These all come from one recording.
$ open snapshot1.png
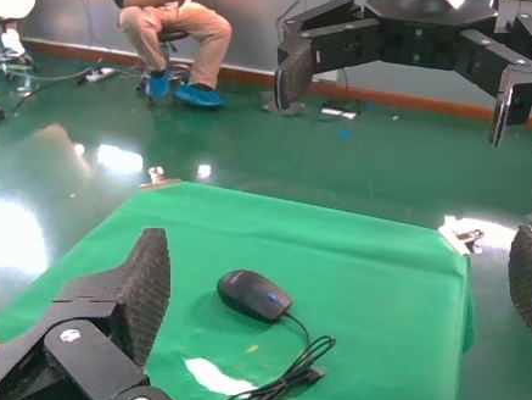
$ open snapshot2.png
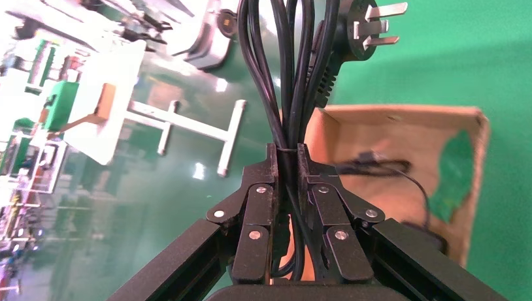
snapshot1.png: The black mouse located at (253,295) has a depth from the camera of 69.5cm.
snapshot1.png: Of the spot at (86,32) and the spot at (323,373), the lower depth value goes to the spot at (323,373).
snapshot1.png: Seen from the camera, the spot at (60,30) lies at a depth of 400.4cm.
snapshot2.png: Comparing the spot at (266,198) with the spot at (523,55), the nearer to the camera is the spot at (266,198).
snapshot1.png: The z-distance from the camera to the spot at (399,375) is 61.2cm.
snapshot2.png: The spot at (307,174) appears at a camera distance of 13.5cm.
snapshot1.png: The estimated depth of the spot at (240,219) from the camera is 88.7cm.
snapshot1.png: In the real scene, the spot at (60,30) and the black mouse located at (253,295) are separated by 386.6cm, point to point.
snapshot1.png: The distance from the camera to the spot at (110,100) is 332.7cm.
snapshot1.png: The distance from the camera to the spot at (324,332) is 67.2cm.
